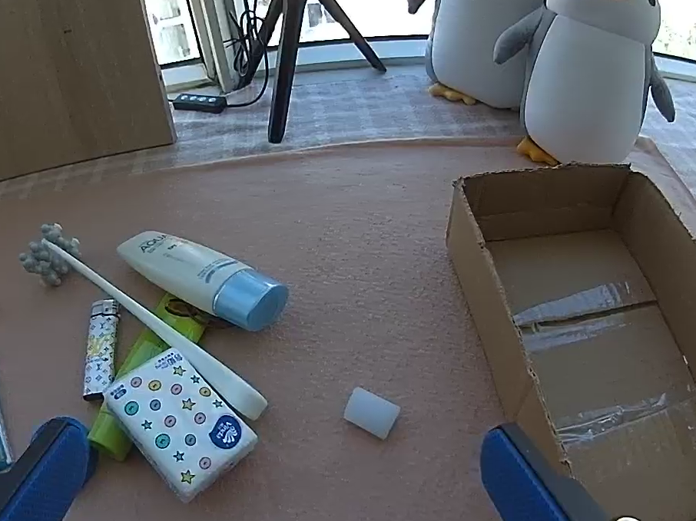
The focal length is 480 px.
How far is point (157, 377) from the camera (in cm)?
25.6
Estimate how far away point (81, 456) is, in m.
0.100
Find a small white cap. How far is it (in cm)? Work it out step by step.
Position in the image: (369, 410)
Endpoints: (347, 401), (394, 425)
Size in the image = √((394 - 347)² + (425 - 401)²) = 53 px
Real size ≈ 3.0 cm
Distance from the camera = focal length · real size / size in the image = 480 · 3.0 / 53 = 27.2 cm
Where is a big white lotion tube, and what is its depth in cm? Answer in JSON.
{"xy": [201, 278], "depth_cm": 30.5}
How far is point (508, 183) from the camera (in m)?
0.297
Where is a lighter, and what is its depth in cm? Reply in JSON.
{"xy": [99, 347], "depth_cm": 31.5}
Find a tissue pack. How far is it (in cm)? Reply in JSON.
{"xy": [181, 423], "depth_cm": 24.2}
